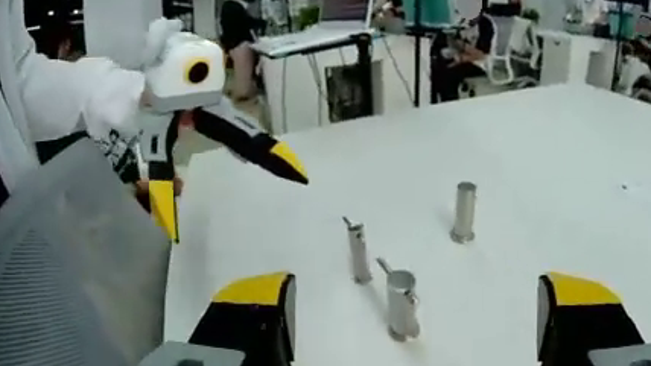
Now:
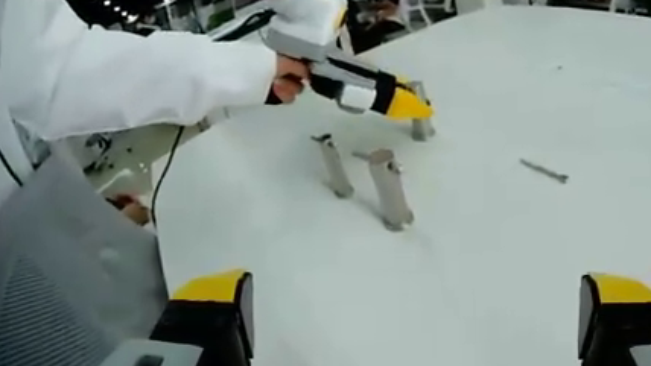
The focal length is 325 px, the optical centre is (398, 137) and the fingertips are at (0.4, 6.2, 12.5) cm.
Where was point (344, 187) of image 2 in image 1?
[363, 274]
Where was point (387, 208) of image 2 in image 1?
[394, 320]
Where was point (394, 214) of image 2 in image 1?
[401, 327]
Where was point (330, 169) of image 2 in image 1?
[354, 257]
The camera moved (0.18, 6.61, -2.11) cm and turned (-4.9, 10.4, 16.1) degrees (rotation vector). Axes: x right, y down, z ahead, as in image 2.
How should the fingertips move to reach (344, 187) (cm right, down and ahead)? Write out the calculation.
Same point in image 1: (363, 274)
Lens distortion: too large to triangulate
Depth: about 30.2 cm
Right of the camera: about -5.1 cm
Down from the camera: about 4.8 cm
Offset = (right, down, depth) - fingertips = (-5.1, 4.8, 30.2) - (0.4, 6.2, 12.5) = (-5.5, -1.4, 17.7) cm
Is that point where the fingertips would close? no
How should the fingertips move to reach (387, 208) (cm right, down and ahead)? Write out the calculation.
Same point in image 1: (394, 320)
Lens distortion: too large to triangulate
Depth: about 24.8 cm
Right of the camera: about -0.9 cm
Down from the camera: about 5.6 cm
Offset = (right, down, depth) - fingertips = (-0.9, 5.6, 24.8) - (0.4, 6.2, 12.5) = (-1.3, -0.6, 12.3) cm
Is that point where the fingertips would close? no
